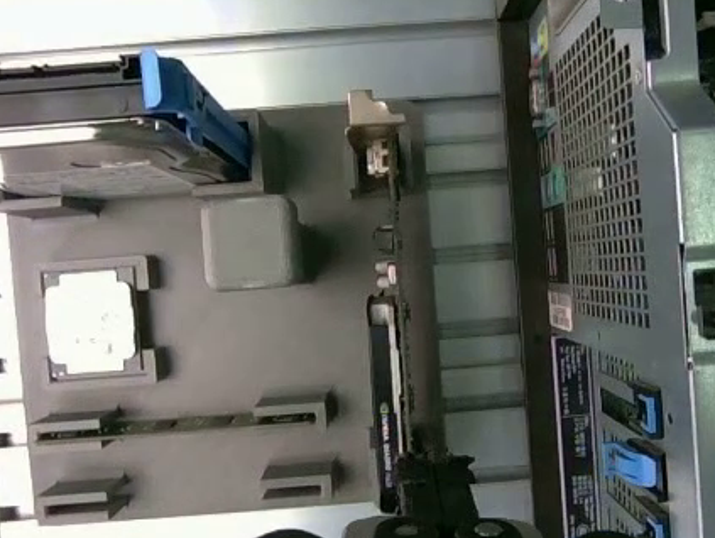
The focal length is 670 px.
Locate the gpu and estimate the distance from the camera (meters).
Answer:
(384, 378), 0.275 meters

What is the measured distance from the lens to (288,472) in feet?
1.092

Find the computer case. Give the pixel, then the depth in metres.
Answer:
(619,208), 0.231 metres

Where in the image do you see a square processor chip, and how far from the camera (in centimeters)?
(90, 327), 33.6 centimeters

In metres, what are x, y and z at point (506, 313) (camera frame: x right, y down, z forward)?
(0.079, 0.024, 0.348)

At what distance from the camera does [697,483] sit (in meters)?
0.182

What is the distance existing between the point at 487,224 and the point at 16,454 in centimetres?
27.9

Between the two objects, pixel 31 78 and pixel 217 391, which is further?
pixel 217 391

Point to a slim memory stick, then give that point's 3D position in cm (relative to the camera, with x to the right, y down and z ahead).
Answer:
(178, 422), at (-9.1, 7.8, 34.2)

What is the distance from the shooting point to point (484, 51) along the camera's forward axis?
346 mm

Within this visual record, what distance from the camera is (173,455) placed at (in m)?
0.349

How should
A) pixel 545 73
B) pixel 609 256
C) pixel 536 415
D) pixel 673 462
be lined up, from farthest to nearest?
pixel 536 415 → pixel 545 73 → pixel 609 256 → pixel 673 462

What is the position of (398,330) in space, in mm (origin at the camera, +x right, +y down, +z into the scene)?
(17, 26, 274)

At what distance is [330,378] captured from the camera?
0.346 m

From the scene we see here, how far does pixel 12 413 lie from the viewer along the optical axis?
0.362 metres

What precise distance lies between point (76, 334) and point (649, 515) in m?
0.271

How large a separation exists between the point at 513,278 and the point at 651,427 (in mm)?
151

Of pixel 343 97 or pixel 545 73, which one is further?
pixel 343 97

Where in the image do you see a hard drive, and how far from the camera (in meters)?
(95,149), 0.220 meters

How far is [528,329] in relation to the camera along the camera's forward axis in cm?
33.5

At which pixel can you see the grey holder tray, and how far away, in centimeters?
(198, 369), 34.8 centimeters

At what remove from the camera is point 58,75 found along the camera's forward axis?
0.200m

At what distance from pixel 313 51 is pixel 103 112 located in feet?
0.571
